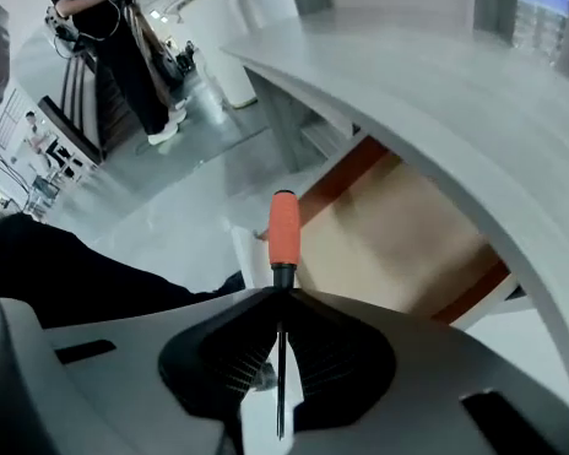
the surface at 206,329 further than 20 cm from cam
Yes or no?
no
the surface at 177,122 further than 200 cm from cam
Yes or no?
no
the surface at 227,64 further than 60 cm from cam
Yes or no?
yes
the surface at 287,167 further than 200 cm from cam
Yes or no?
no
